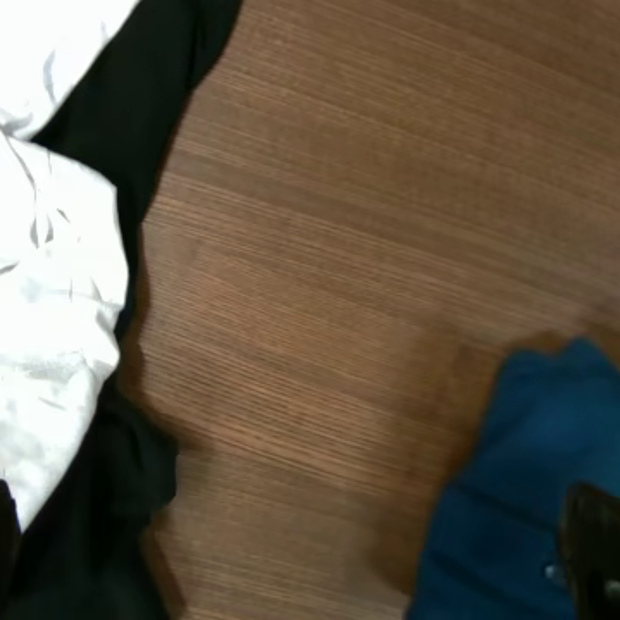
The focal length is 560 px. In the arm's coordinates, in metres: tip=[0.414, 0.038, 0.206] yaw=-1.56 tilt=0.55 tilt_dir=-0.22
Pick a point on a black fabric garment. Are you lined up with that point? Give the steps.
Black fabric garment: at (81, 574)
Going straight down, the gripper lands at: (235, 401)
Error right in the image ≈ -0.070 m
Error up in the image ≈ -0.073 m
Image right, in the arm's axes = (cos(yaw), sin(yaw)) = (cos(-1.56), sin(-1.56)) = (0.011, -1.000)
Image up, in the arm's axes = (-sin(yaw), cos(yaw)) = (1.000, 0.011)
Move = error right · image right + error up · image up = -0.070 · (0.011, -1.000) + (-0.073) · (1.000, 0.011) = (-0.074, 0.069) m
Target = tip + move = (0.414, 0.038) + (-0.074, 0.069) = (0.340, 0.107) m
Distance to move = √((-0.074)² + 0.069²) = 0.101 m
Lined up (within 0.02 m)? 0.101 ≥ 0.02, so no
